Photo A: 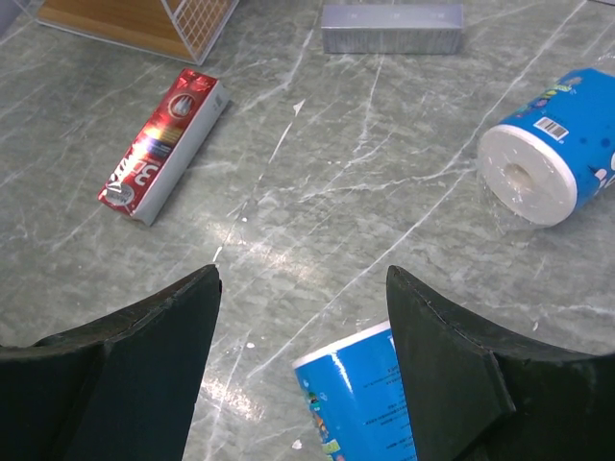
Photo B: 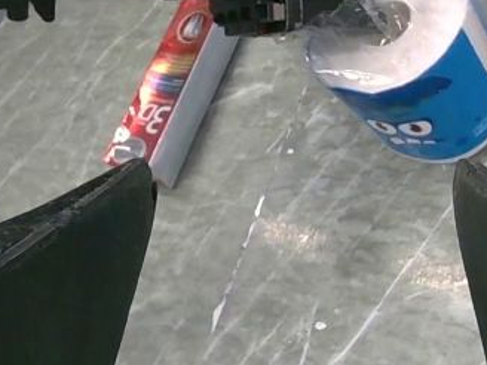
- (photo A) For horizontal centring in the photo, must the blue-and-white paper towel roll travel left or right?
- Left.
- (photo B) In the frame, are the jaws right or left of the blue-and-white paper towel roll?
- Left.
